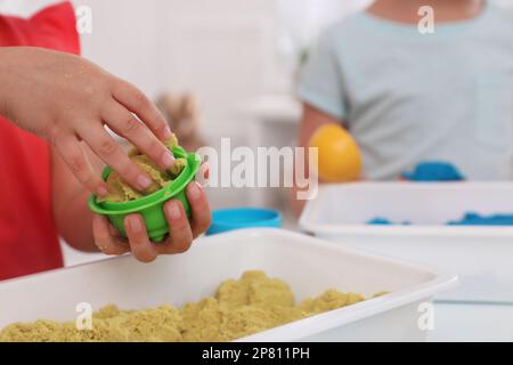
Query: Can you estimate how wide the green plastic sand mold seen at (152,200) actually is?
[A] 129mm
[B] 84mm
Result: B
Query: Okay, the blue plastic container seen at (243,219) versus the green plastic sand mold seen at (152,200): which one's closer to the camera?
[A] the green plastic sand mold
[B] the blue plastic container
Result: A
